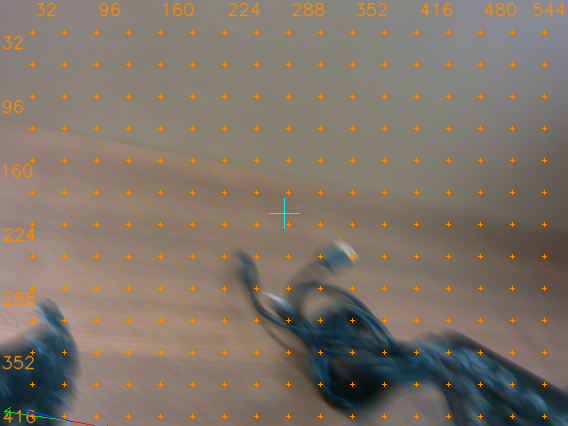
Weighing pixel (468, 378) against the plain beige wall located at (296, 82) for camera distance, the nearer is pixel (468, 378).
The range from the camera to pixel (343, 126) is 25.0 inches.
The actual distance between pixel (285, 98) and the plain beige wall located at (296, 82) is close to 1.1 inches.
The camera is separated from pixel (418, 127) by 26.1 inches.
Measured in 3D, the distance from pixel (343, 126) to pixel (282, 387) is 17.6 inches.
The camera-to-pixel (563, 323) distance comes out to 20.8 inches.
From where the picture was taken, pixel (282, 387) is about 11.7 inches away.
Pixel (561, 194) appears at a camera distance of 32.0 inches.
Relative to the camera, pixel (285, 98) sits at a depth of 23.2 inches.
